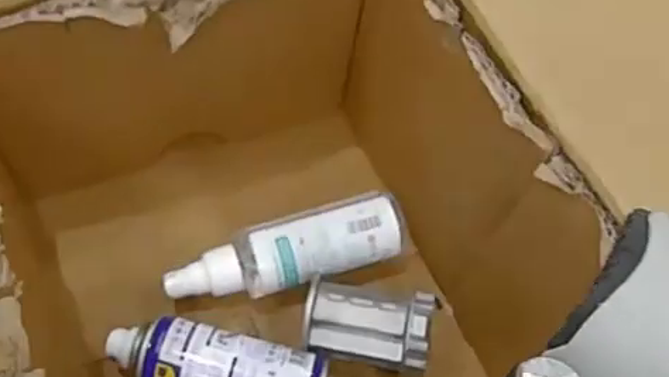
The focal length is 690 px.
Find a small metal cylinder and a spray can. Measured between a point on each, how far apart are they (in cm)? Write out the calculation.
Small metal cylinder: at (366, 325), depth ≈ 35.6 cm
Spray can: at (196, 367), depth ≈ 34.1 cm
Offset across the image ≈ 8.8 cm
Depth offset = 35.6 − 34.1 = 1.5 cm
Total distance = √(offset across the image² + depth offset²) = √(8.8² + 1.5²) = 8.9 cm
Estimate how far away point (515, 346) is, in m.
0.336
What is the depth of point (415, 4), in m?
0.325
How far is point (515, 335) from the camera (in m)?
0.333
